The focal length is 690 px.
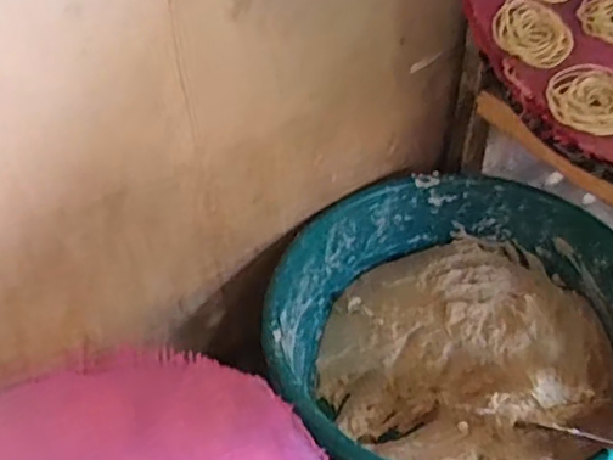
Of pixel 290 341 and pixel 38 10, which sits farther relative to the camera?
pixel 290 341

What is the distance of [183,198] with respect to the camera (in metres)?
0.71

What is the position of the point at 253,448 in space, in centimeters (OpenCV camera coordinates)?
(-3.8, 16.3, 51.8)

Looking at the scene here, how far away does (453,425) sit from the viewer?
72.6 cm

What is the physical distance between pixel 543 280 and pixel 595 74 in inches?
16.11

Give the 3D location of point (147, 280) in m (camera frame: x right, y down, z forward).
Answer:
(-0.159, 0.053, 0.739)

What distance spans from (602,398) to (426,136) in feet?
1.32

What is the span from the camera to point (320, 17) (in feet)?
2.28

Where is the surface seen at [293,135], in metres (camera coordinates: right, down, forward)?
(-0.011, -0.101, 0.760)

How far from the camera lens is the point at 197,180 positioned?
710 millimetres

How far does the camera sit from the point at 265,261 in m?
0.85

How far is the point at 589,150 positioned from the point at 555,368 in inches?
13.88

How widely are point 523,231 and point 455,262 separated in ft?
0.33

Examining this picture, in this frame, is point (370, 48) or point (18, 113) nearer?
point (18, 113)

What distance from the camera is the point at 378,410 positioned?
2.686 ft

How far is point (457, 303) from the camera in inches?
31.40

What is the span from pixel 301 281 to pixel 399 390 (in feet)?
0.57

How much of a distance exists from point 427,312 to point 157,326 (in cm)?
30.5

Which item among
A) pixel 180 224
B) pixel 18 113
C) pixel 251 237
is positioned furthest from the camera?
pixel 251 237

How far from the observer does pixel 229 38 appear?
2.127 feet

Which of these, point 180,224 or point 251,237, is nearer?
point 180,224

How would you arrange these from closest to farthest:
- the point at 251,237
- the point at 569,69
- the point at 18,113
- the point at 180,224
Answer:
the point at 569,69 → the point at 18,113 → the point at 180,224 → the point at 251,237

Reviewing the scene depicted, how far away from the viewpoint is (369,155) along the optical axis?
0.85 metres
